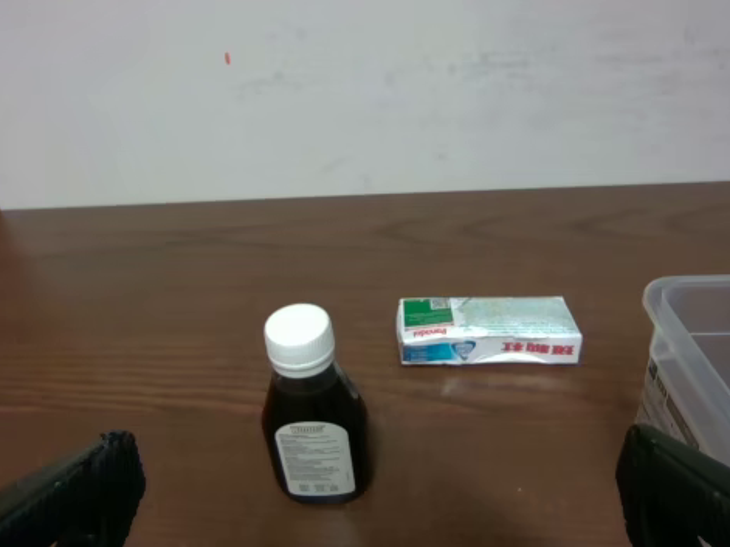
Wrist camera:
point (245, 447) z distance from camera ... 30 cm
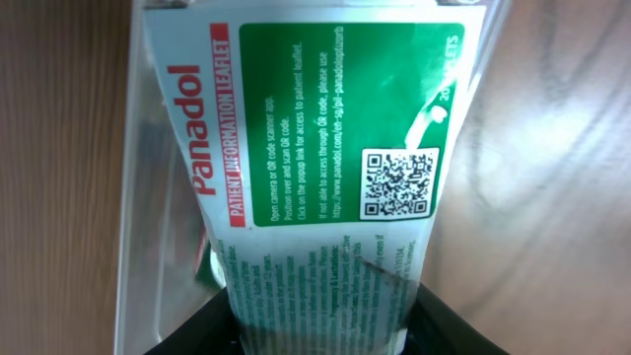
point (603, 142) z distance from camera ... 21 cm
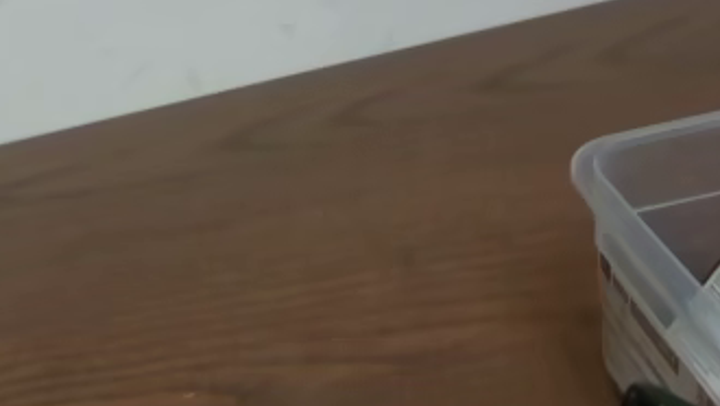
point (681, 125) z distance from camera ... 28 cm
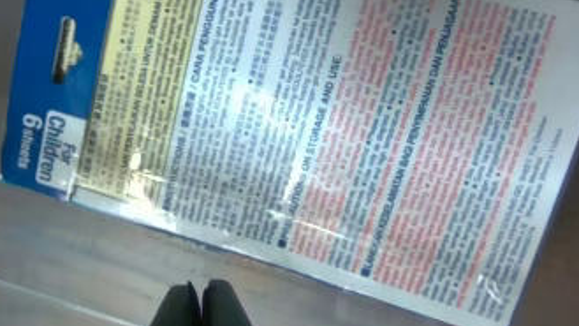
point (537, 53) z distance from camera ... 17 cm
